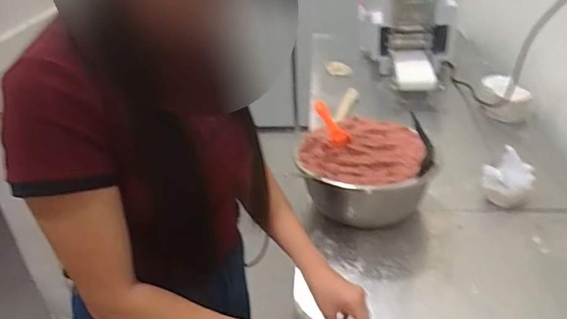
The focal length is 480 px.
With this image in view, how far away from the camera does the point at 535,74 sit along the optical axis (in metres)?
1.313

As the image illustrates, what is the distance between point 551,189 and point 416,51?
0.831 m

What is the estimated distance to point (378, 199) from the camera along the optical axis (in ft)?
3.161

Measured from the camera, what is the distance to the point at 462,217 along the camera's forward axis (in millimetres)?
986

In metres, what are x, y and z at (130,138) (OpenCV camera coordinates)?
(-0.169, -0.024, 0.533)

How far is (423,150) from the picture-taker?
0.957 meters

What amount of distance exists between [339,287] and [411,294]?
184mm

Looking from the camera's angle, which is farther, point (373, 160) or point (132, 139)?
point (373, 160)

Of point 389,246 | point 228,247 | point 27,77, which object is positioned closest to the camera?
point 27,77

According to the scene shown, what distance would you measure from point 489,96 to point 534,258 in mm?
630

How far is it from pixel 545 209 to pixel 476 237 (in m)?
0.191

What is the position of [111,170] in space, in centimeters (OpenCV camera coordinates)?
(-19.3, 1.3, 53.9)

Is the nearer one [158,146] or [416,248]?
[158,146]

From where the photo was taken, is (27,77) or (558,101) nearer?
(27,77)

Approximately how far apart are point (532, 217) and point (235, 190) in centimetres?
63.9

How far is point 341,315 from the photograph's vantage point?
731 millimetres

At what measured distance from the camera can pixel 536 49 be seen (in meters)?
1.255

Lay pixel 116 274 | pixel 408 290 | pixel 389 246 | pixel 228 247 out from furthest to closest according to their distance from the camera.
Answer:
1. pixel 389 246
2. pixel 408 290
3. pixel 228 247
4. pixel 116 274

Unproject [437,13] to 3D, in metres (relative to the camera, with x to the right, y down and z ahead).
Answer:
(0.512, -0.488, 1.599)

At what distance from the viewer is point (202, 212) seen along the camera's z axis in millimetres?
613

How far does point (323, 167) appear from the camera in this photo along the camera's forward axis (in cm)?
95.4

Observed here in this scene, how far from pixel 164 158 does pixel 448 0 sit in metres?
1.378

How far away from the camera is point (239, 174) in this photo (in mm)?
760
